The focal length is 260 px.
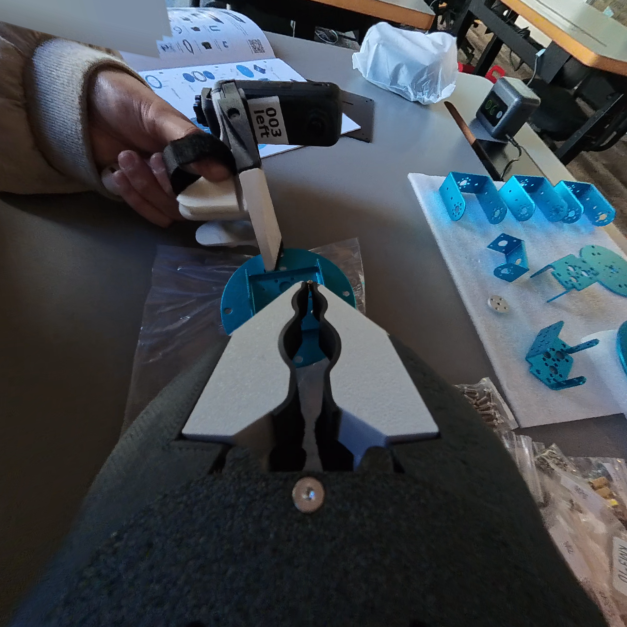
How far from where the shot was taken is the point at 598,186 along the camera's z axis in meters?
2.160

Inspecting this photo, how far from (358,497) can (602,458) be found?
28.6 centimetres

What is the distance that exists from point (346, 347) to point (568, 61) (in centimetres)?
177.6

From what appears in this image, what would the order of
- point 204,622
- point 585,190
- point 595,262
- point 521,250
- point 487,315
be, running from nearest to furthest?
point 204,622, point 487,315, point 521,250, point 595,262, point 585,190

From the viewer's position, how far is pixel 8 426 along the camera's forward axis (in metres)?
0.151

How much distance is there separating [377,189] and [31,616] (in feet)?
1.211

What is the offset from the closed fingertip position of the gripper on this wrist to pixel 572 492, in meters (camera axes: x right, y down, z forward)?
(0.174, 0.135, 0.024)

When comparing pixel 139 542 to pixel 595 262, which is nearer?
pixel 139 542

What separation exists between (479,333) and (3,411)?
0.352 m

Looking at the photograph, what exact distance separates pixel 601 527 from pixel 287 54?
0.700 m

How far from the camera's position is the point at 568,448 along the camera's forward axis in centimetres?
21.0

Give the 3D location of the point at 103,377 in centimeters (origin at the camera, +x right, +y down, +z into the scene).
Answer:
(-13.8, 4.2, 17.2)

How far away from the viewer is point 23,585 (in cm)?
12.5

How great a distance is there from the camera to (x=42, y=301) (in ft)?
0.616

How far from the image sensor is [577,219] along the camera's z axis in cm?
34.4

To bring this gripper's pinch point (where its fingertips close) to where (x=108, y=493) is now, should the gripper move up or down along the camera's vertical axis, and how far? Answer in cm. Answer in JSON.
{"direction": "down", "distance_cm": 5.1}

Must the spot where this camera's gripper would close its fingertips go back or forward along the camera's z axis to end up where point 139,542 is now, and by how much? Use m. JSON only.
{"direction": "back", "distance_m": 0.108}

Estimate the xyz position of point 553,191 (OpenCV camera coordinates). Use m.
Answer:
(0.316, -0.161, 0.346)

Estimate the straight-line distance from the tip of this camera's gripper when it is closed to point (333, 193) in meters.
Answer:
0.200

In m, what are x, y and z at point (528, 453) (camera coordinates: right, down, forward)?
(0.155, 0.101, 0.190)

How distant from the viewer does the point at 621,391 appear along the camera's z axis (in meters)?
0.233

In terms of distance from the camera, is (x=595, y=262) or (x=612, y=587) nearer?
(x=612, y=587)

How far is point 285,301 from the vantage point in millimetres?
115

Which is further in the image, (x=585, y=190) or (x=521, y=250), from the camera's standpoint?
(x=585, y=190)

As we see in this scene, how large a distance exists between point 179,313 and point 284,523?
0.618 feet

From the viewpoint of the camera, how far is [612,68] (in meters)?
0.941

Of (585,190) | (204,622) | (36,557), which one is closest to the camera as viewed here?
(204,622)
